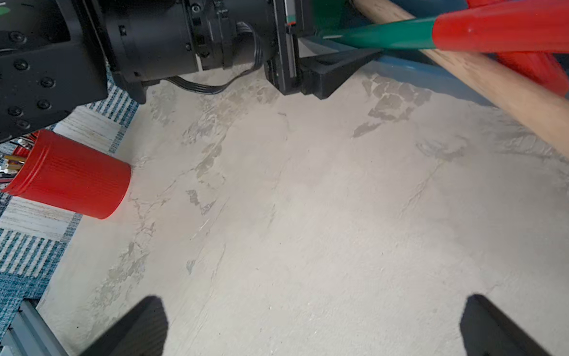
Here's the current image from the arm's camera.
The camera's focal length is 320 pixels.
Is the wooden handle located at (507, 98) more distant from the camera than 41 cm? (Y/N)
N

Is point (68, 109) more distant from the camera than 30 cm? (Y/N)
N

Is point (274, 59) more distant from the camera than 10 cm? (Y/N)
Y

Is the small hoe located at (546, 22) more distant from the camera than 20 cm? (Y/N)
N

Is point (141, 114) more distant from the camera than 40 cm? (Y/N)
Y

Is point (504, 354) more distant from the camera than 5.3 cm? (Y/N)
Y

